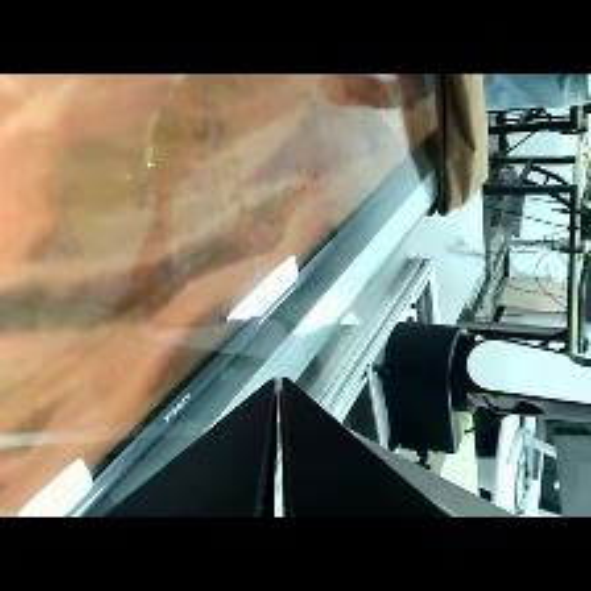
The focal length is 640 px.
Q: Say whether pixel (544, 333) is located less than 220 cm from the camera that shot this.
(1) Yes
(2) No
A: 2
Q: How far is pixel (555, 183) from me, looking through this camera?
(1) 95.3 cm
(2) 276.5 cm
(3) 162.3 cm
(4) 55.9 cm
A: 2
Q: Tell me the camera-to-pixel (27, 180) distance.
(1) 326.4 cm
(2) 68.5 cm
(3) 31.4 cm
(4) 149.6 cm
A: 3
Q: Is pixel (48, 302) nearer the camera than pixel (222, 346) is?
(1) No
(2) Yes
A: 2
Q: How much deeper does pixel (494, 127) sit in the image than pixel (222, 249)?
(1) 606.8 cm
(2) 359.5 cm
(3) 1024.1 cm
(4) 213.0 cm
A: 4
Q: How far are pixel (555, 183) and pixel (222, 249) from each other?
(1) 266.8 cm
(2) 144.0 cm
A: 1
